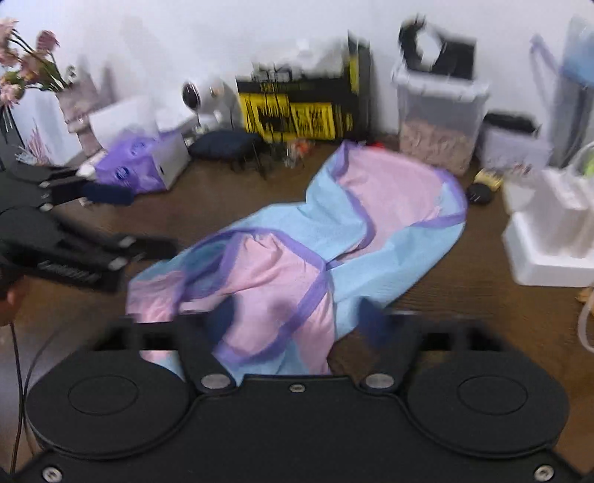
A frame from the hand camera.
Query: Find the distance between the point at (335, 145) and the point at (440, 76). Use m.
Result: ~0.193 m
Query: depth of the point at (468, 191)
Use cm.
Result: ~28.2 cm
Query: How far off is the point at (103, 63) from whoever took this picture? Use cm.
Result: ~56.6 cm
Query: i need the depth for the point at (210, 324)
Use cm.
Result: ~8.4 cm
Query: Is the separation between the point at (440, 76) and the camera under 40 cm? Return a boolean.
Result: true
